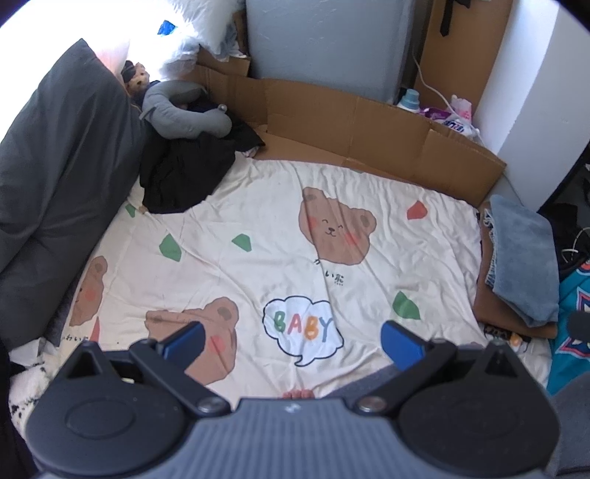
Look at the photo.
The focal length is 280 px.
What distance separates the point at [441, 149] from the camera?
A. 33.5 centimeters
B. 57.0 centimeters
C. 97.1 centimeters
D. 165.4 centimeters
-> B. 57.0 centimeters
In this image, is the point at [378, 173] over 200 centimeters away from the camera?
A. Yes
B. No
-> B. No
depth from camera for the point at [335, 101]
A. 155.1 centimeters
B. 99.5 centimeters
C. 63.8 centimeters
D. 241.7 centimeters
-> C. 63.8 centimeters
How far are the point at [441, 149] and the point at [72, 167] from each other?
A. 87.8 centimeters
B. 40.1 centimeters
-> A. 87.8 centimeters
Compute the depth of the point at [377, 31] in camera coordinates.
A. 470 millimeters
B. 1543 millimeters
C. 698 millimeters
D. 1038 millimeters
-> A. 470 millimeters
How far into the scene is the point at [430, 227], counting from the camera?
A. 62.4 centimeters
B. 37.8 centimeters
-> A. 62.4 centimeters
